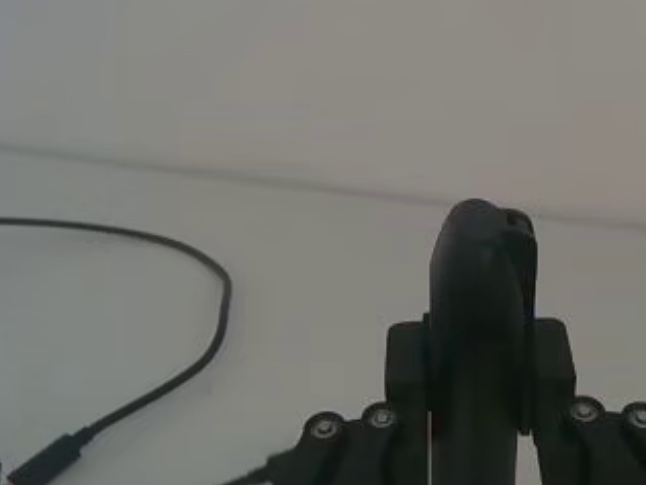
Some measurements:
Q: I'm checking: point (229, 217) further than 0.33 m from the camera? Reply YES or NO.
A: YES.
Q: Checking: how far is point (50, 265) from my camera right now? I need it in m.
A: 0.501 m.
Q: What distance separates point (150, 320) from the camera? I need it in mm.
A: 442 mm.
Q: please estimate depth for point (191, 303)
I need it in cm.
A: 45.1 cm.
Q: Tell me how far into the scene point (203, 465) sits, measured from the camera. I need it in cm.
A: 34.2 cm.
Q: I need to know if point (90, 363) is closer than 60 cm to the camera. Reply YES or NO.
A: YES.
